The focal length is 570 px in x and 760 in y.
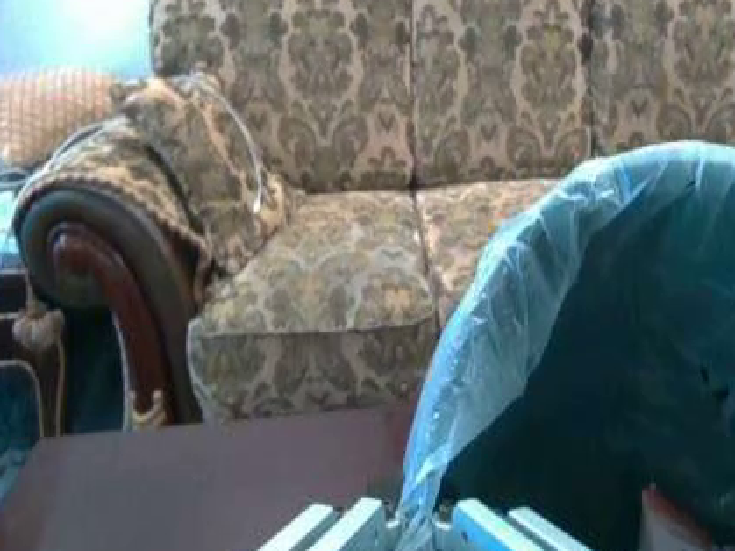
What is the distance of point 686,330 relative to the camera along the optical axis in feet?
0.844

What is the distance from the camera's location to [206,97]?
4.482ft

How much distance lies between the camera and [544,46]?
1606mm

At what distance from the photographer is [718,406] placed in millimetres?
268

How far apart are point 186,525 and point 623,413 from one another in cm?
50.9

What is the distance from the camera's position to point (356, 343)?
1144 millimetres

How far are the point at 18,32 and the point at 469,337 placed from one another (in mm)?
2115

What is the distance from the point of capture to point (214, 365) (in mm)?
1161

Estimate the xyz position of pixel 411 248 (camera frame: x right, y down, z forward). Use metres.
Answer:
(0.103, -0.047, 1.321)

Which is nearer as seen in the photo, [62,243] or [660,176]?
[660,176]

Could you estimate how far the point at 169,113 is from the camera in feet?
4.088

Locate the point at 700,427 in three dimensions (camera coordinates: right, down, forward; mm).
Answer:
(167, 57, 276)

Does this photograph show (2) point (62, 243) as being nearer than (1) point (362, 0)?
Yes

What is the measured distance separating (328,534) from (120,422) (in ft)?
4.395

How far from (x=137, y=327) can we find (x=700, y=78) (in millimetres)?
1555

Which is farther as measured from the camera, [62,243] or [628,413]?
[62,243]

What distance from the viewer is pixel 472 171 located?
1.637 metres

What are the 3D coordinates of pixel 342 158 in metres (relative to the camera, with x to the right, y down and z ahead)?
(-0.068, -0.247, 1.626)

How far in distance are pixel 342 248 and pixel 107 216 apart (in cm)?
49.0

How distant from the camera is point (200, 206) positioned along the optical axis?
49.66 inches

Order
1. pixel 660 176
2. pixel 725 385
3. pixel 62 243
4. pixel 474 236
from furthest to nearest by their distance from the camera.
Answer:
pixel 474 236
pixel 62 243
pixel 725 385
pixel 660 176

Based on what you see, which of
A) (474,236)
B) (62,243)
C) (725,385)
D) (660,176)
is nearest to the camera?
(660,176)

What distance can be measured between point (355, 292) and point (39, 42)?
1.377m
